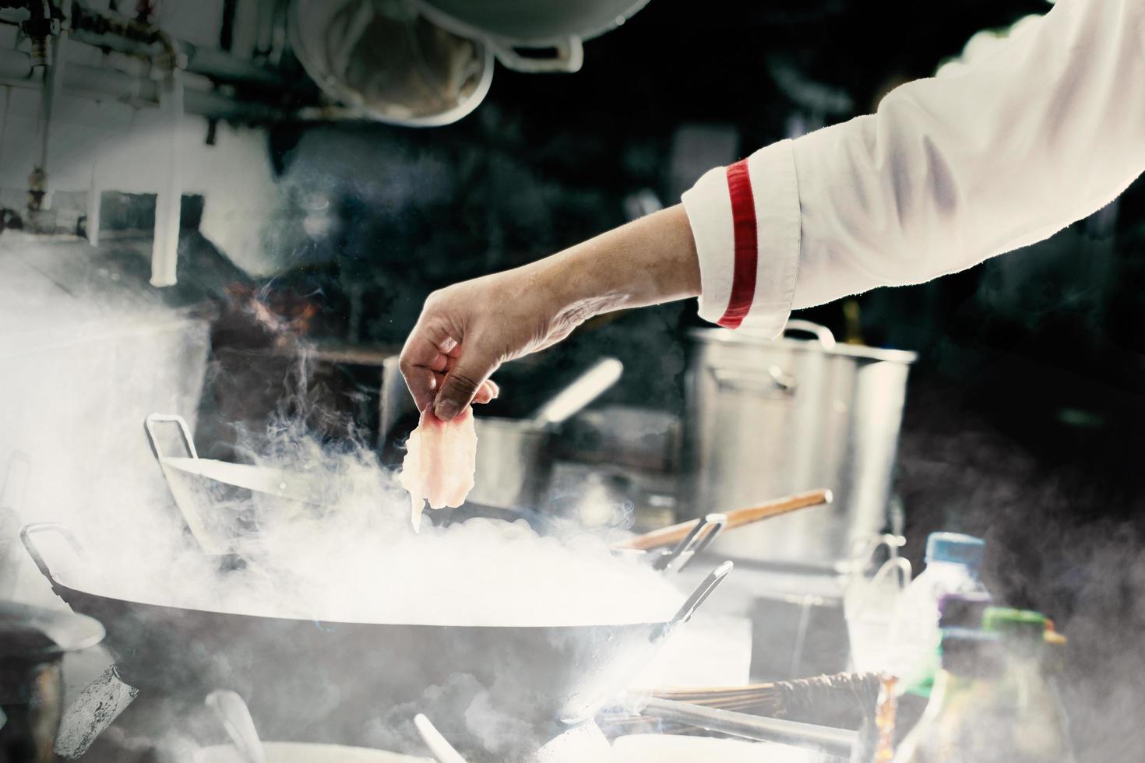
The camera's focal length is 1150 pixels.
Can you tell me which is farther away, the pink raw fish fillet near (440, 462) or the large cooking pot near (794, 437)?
The large cooking pot is the more distant one.
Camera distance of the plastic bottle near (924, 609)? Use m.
I'd say 1.285 m.
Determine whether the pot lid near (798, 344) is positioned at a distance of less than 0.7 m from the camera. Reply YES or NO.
NO
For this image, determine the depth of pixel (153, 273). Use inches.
That's 45.0 in.
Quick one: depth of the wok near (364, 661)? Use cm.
It's 93.6 cm away.
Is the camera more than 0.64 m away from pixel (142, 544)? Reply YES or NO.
YES
